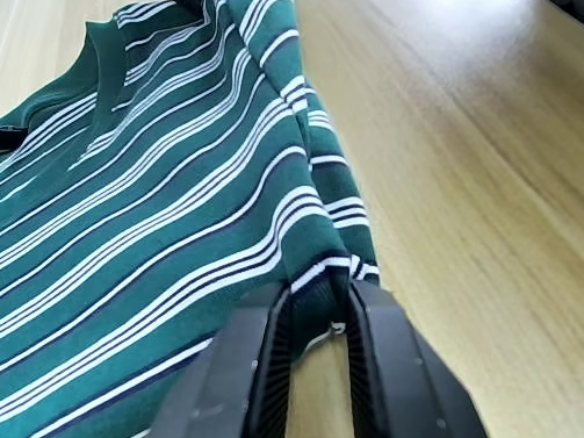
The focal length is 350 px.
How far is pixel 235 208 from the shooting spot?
127 mm

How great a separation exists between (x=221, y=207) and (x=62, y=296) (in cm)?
7.6

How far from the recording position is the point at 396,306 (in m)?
0.07

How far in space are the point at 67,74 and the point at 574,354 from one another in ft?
0.93

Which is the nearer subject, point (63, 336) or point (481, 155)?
point (481, 155)

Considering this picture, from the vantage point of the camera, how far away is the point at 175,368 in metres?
0.10

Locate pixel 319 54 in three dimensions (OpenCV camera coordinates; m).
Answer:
(0.012, -0.071, 0.160)

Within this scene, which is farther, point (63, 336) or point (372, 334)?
point (63, 336)

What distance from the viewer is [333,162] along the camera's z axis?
0.392ft

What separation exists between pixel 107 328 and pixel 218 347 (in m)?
0.08

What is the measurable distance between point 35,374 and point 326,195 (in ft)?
0.41

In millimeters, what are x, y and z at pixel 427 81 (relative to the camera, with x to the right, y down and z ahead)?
(49, -49, 128)

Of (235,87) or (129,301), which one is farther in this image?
(235,87)

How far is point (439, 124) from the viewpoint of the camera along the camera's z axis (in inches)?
4.61

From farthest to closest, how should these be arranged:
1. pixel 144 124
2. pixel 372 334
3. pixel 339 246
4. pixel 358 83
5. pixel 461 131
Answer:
pixel 144 124 → pixel 358 83 → pixel 461 131 → pixel 339 246 → pixel 372 334

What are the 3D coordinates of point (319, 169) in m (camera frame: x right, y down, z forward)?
(0.009, -0.017, 0.119)

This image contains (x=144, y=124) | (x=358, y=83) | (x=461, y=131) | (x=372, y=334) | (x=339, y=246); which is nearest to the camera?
(x=372, y=334)

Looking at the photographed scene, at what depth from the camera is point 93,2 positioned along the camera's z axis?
0.29 meters

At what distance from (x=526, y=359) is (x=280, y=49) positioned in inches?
5.24

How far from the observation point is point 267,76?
0.14m

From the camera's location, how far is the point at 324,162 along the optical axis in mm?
120

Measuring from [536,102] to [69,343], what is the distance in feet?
0.58

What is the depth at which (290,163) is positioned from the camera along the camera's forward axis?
118 mm
